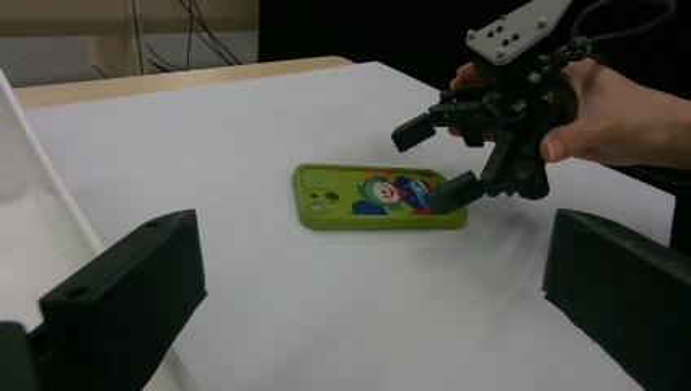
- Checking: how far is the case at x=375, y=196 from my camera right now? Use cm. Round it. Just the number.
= 31
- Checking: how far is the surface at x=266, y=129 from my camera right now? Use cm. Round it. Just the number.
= 39
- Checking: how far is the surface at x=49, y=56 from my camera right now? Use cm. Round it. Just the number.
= 186
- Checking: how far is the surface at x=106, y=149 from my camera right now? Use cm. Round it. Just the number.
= 30
